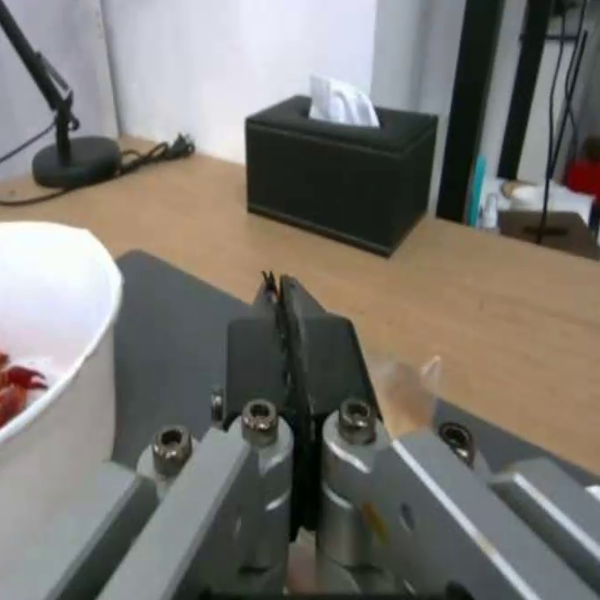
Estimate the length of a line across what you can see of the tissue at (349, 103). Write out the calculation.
Actual size ≈ 7.7 cm
Opposite edges: (311, 96), (373, 108)
Apparent size = √((373 - 311)² + (108 - 96)²) = 63 px
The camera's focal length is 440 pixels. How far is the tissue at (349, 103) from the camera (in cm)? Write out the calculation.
Distance from the camera = focal length × actual size / apparent size = 440 × 7.7 / 63 = 53.8 cm
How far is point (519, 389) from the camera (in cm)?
34.3
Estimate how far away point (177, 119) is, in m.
0.806
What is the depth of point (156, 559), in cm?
6.1
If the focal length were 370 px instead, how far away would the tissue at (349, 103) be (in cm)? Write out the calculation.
Distance from the camera = focal length × actual size / apparent size = 370 × 7.7 / 63 = 45.2 cm
